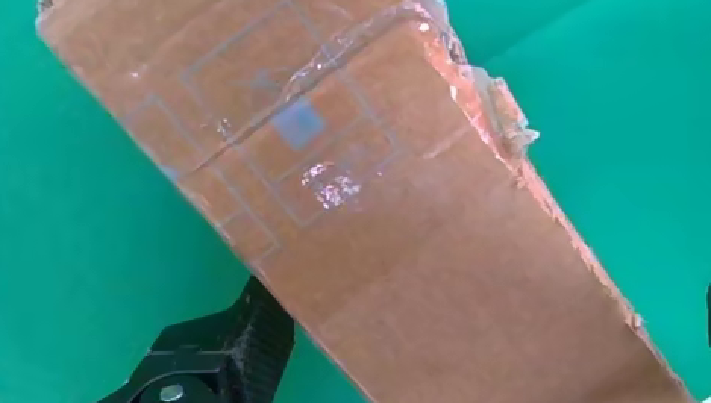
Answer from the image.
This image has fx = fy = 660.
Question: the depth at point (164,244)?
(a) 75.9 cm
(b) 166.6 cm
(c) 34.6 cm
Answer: (c) 34.6 cm

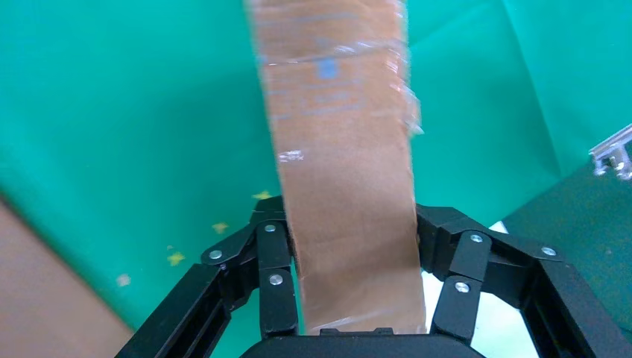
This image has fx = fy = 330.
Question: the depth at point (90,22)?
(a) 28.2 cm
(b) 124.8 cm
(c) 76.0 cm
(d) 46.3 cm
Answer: (a) 28.2 cm

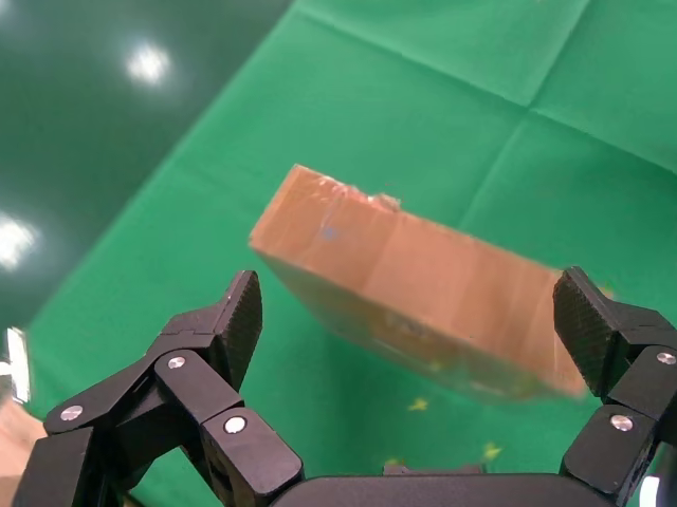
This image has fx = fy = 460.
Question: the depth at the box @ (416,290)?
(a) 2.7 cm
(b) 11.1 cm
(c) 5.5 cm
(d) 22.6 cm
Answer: (d) 22.6 cm

